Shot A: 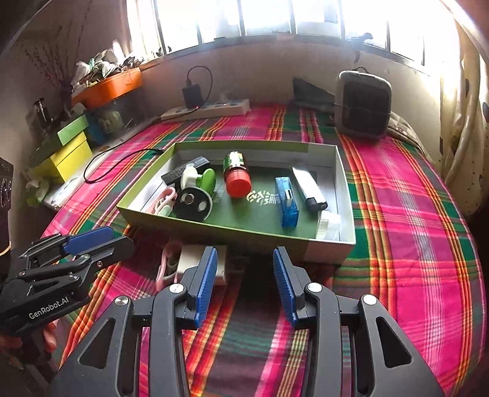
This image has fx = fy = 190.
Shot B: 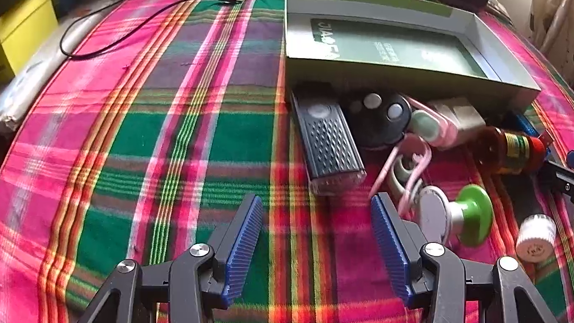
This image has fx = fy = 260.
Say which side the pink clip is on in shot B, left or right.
right

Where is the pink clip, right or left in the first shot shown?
left

